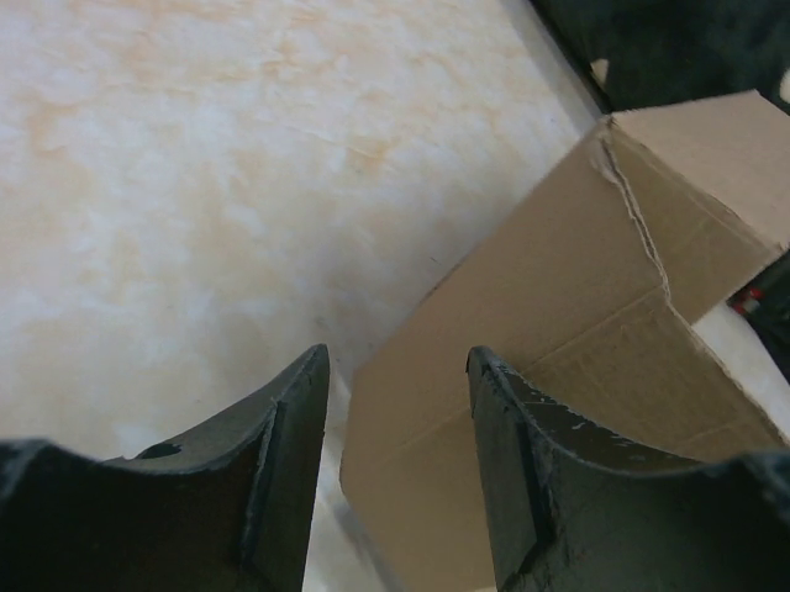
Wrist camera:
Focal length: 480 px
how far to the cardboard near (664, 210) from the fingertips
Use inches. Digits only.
3.4
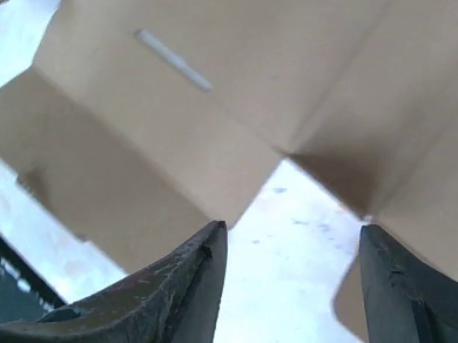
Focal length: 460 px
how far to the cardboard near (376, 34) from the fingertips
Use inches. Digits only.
5.4
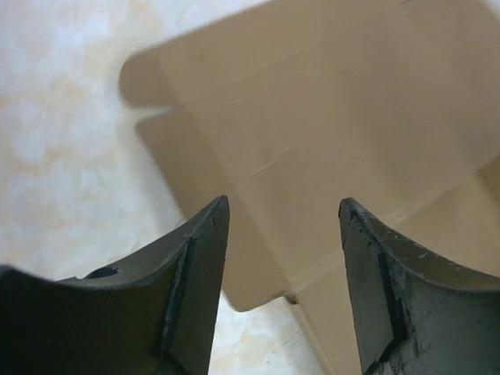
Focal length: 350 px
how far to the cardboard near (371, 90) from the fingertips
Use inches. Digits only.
7.3
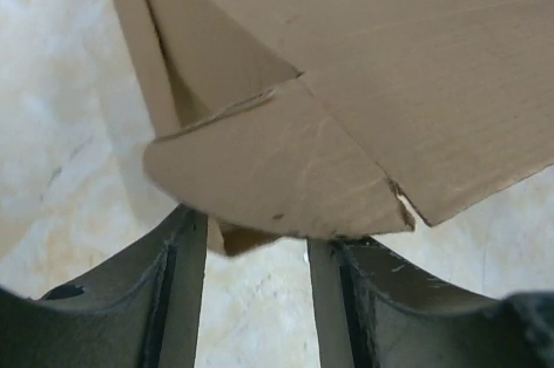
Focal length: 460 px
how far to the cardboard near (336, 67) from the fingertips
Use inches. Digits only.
2.0
